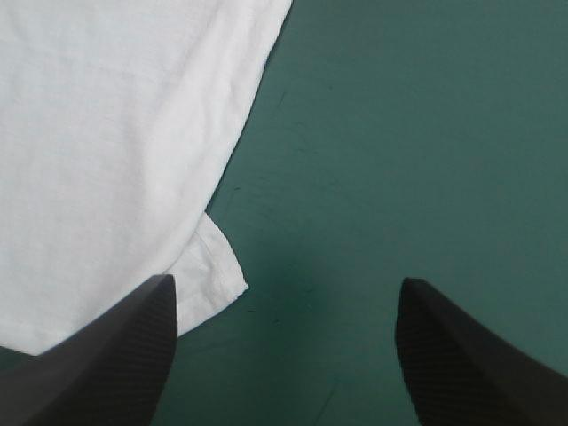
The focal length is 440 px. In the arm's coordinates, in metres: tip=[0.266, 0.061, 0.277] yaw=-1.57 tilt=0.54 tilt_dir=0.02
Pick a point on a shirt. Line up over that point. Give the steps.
Shirt: pixel (106, 133)
Going straight down, the gripper lands at: (285, 286)
Offset right in the picture ≈ -0.133 m
Offset up in the picture ≈ 0.108 m
Picture right, in the arm's axes = (cos(yaw), sin(yaw)) = (cos(-1.57), sin(-1.57)) = (0.001, -1.000)
Picture up, in the arm's axes = (-sin(yaw), cos(yaw)) = (1.000, 0.001)
Move = offset right · picture right + offset up · picture up = -0.133 · (0.001, -1.000) + 0.108 · (1.000, 0.001) = (0.108, 0.133) m
Target = tip + move = (0.266, 0.061) + (0.108, 0.133) = (0.374, 0.194) m
Length of the move = √(0.108² + 0.133²) = 0.171 m
Lined up before moving (within 0.02 m)? 0.171 ≥ 0.02, so no
